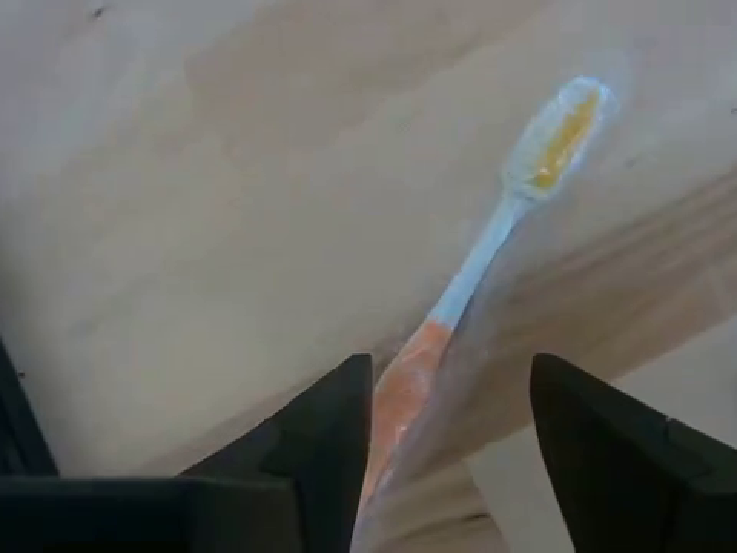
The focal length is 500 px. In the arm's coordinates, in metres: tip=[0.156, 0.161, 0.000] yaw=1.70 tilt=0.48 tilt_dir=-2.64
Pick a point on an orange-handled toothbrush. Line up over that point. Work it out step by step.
Orange-handled toothbrush: pixel (512, 215)
Going straight down, the gripper lands at: (464, 364)
Gap right in the image ≈ 0.012 m
Gap up in the image ≈ 0.036 m
Image right, in the arm's axes = (cos(yaw), sin(yaw)) = (cos(1.70), sin(1.70)) = (-0.129, 0.992)
Image up, in the arm's axes = (-sin(yaw), cos(yaw)) = (-0.992, -0.129)
Move = gap right × image right + gap up × image up = 0.012 × (-0.129, 0.992) + 0.036 × (-0.992, -0.129) = (-0.037, 0.007) m
Goal = tip + move = (0.156, 0.161) + (-0.037, 0.007) = (0.119, 0.168) m
Length of the move = √((-0.037)² + 0.007²) = 0.038 m
Lined up to begin with (within 0.02 m)? 0.038 ≥ 0.02, so no
